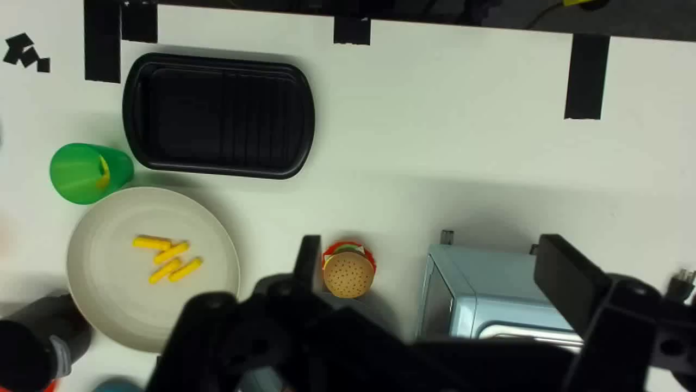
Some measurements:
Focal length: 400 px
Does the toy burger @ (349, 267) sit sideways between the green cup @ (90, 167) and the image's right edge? yes
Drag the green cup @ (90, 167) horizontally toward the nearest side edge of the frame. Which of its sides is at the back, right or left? right
